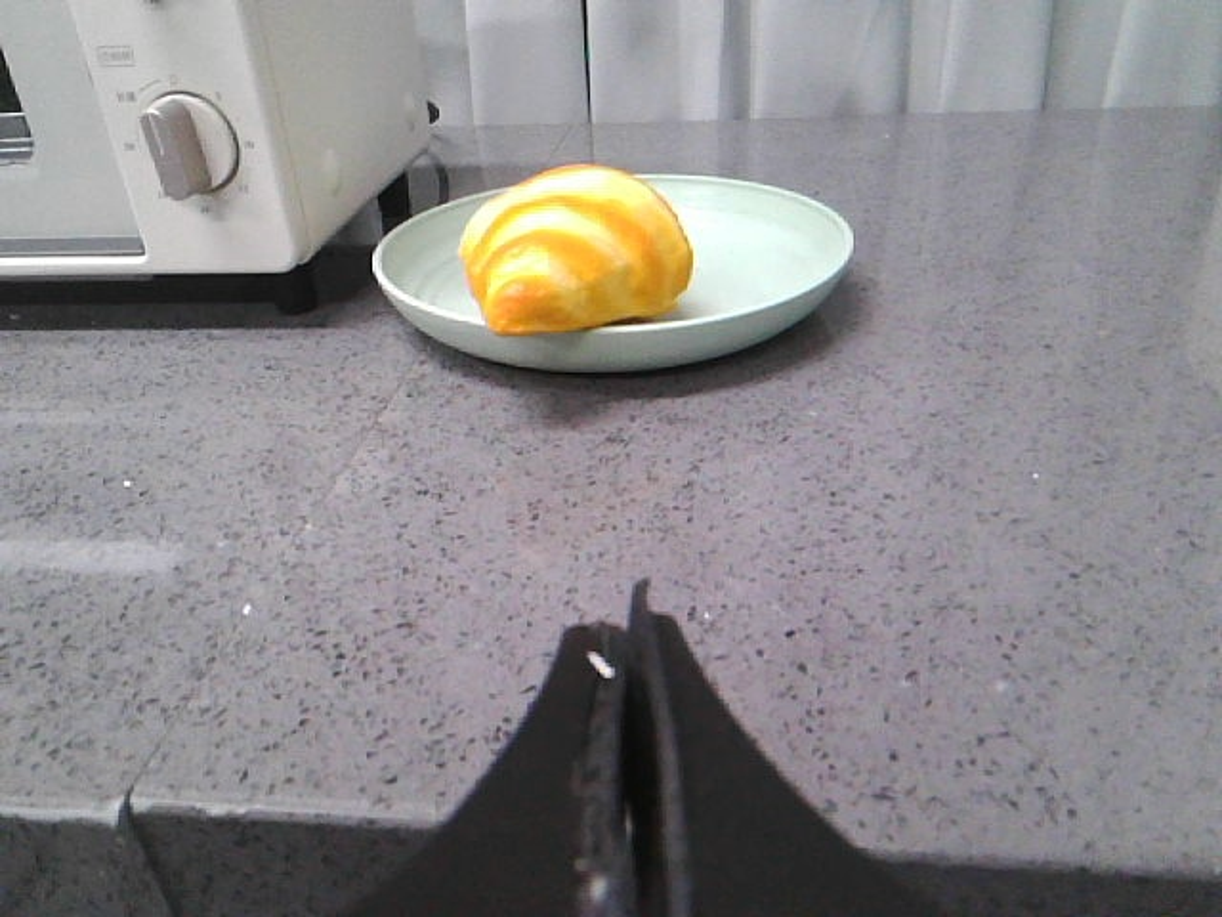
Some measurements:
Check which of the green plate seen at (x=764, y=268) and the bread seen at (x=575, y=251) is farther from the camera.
The green plate
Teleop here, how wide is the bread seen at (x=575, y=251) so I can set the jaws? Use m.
0.078m
